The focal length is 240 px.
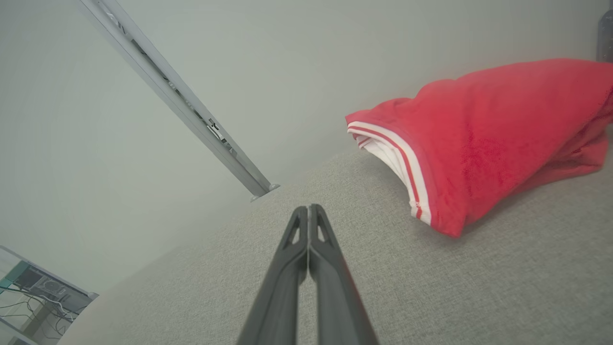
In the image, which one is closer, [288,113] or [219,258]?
[219,258]

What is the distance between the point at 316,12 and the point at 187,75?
33.7 cm

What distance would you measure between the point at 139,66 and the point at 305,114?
0.417 meters

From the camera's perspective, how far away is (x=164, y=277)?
1.358 ft

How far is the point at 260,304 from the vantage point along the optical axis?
2.46 inches

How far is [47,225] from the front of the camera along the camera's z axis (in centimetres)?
78.6

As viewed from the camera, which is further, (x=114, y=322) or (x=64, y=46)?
(x=64, y=46)

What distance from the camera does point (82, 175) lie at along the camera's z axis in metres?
0.691

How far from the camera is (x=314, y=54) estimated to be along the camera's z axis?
544mm

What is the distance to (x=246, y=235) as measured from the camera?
0.362 m

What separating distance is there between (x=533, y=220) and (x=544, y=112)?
0.087 metres

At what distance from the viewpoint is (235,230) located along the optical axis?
15.50 inches

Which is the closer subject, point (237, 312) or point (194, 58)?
point (237, 312)

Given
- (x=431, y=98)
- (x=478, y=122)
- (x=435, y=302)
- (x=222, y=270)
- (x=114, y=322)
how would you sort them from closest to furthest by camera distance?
1. (x=435, y=302)
2. (x=478, y=122)
3. (x=431, y=98)
4. (x=222, y=270)
5. (x=114, y=322)

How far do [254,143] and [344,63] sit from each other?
30.9 centimetres

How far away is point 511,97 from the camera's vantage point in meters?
0.199

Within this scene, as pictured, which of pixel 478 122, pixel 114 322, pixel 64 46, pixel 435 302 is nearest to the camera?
pixel 435 302

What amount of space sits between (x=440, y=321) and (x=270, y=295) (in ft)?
0.465

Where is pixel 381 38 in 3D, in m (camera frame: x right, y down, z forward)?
(0.170, -0.345, 0.523)

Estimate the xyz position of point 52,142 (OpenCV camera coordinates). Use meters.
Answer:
(-0.714, -0.140, 0.635)

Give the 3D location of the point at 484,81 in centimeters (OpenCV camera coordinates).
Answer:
(18.1, -11.2, 23.3)

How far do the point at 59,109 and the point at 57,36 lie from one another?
181mm

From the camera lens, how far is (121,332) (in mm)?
356
